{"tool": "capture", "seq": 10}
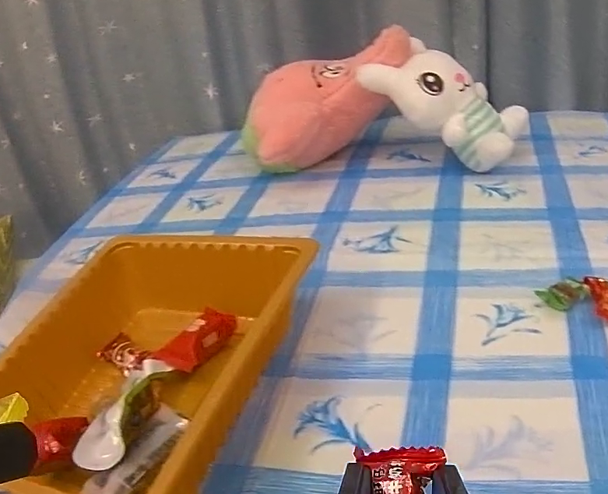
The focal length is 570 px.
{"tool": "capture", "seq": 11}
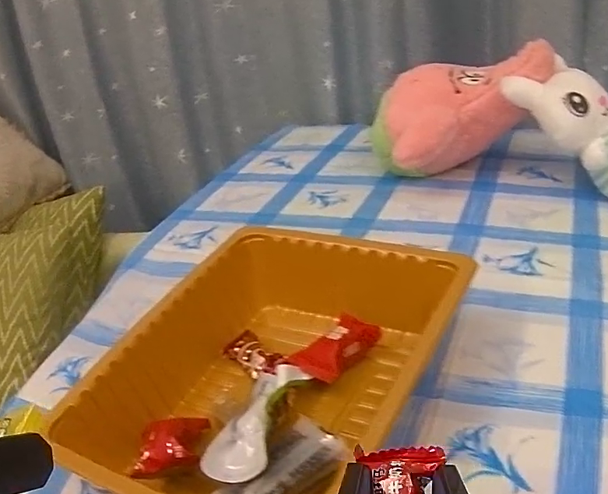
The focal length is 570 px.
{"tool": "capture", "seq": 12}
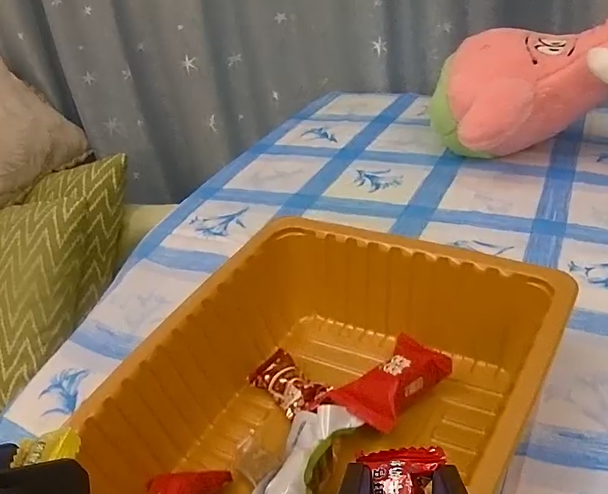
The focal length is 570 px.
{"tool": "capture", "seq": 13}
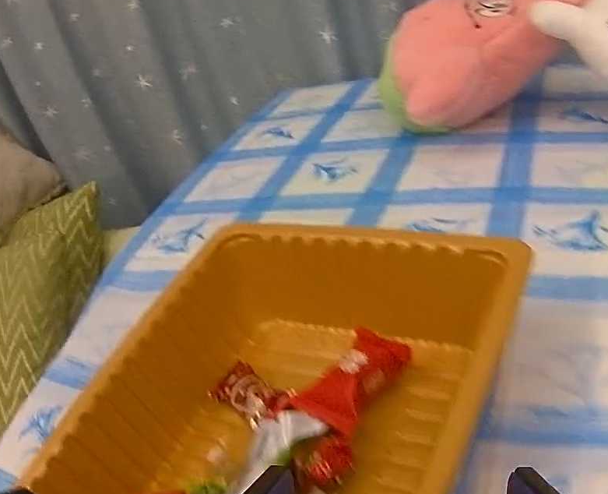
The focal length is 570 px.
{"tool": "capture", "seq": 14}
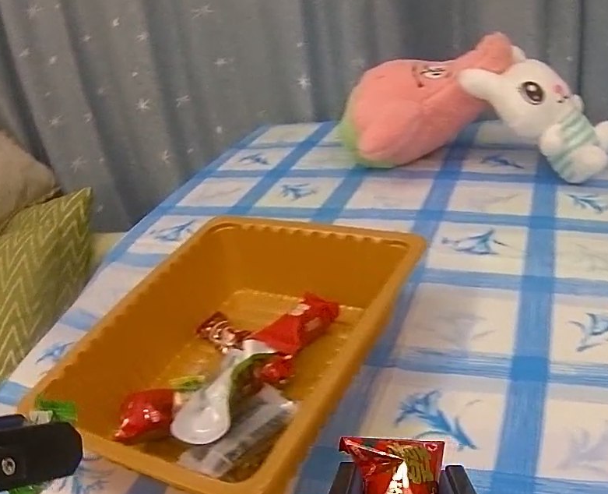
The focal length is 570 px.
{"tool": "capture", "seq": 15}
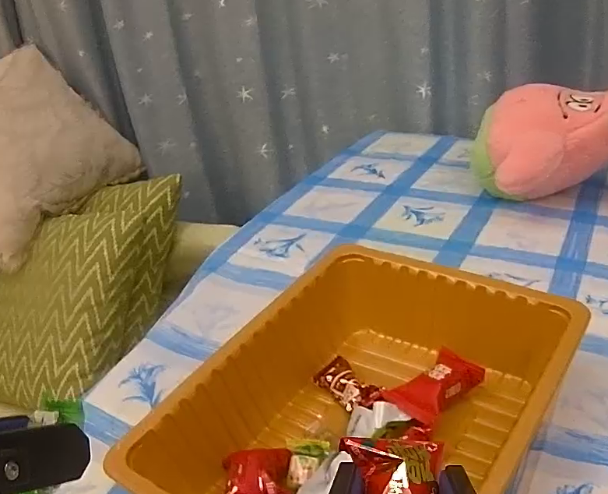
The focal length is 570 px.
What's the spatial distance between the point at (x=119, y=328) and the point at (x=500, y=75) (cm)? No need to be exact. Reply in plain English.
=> The distance of the point at (x=119, y=328) from the point at (x=500, y=75) is about 75 centimeters.
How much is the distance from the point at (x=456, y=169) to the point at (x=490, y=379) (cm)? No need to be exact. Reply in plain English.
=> The Euclidean distance from the point at (x=456, y=169) to the point at (x=490, y=379) measures 41 centimeters.
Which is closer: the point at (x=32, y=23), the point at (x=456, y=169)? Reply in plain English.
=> Comparing the point at (x=32, y=23) and the point at (x=456, y=169), the smaller distance from the camera belongs to the point at (x=456, y=169).
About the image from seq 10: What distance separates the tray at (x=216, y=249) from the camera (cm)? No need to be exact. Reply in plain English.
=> The distance from the camera to the tray at (x=216, y=249) is 49 centimeters.
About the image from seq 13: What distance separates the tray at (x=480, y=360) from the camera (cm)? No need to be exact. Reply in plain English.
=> The tray at (x=480, y=360) sits 24 centimeters from the camera.
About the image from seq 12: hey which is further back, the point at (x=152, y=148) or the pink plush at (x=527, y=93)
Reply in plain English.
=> From the camera's viewpoint, the farther of the point at (x=152, y=148) and the pink plush at (x=527, y=93) is the point at (x=152, y=148).
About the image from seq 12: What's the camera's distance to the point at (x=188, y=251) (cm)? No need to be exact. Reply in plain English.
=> Relative to the camera, the point at (x=188, y=251) sits at a depth of 53 centimeters.
